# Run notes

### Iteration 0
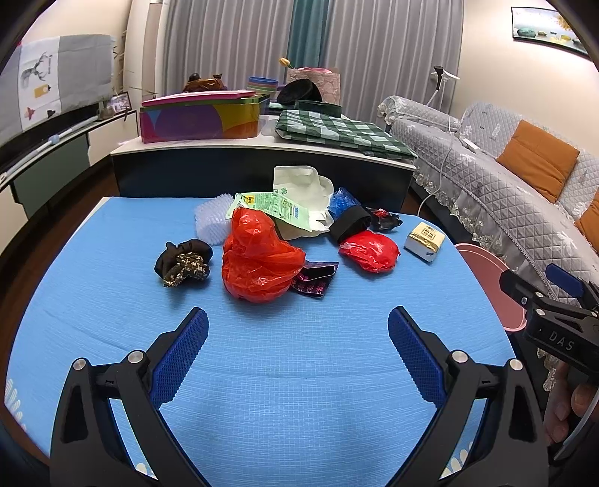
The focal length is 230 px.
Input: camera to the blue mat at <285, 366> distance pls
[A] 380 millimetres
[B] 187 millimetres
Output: B
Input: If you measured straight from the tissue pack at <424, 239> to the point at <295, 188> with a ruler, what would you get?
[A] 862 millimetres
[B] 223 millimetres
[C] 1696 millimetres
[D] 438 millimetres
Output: B
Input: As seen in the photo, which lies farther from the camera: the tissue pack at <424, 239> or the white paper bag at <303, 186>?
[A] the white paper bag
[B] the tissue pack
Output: A
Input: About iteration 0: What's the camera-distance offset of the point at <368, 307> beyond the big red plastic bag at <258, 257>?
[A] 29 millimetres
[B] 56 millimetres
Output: B

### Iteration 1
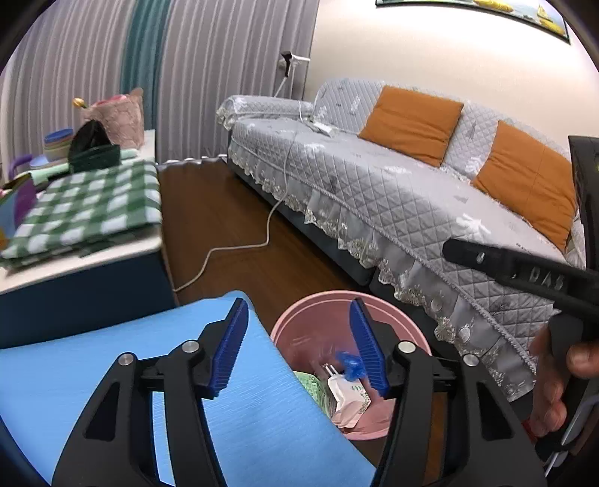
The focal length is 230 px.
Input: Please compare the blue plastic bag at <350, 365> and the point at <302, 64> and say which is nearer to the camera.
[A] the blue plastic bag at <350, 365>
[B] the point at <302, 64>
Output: A
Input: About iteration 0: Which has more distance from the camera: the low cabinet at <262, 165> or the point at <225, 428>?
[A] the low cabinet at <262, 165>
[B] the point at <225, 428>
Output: A
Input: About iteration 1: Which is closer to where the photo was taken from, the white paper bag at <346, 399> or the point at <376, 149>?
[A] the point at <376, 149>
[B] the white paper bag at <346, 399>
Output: B
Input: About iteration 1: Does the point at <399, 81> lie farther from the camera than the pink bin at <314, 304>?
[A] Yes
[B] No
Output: A
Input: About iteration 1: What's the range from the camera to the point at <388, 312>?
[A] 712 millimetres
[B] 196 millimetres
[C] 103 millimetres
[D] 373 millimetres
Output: D
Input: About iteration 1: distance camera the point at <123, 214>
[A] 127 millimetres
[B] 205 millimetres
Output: B
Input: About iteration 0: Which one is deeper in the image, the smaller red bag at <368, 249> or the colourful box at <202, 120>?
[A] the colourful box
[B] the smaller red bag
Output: A
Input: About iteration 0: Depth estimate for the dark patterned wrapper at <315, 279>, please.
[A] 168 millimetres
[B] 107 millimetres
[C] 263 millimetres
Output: C
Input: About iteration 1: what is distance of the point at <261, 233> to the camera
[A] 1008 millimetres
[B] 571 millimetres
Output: A
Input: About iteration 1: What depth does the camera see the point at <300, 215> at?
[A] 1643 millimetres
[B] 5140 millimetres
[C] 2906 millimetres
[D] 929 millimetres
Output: D
